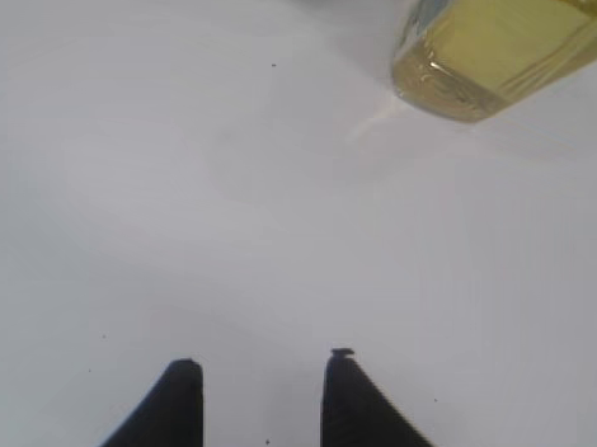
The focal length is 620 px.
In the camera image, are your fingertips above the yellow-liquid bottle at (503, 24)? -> no
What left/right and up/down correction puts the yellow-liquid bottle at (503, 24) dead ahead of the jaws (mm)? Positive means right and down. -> (88, -64)
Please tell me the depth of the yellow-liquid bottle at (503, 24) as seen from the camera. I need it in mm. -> 228
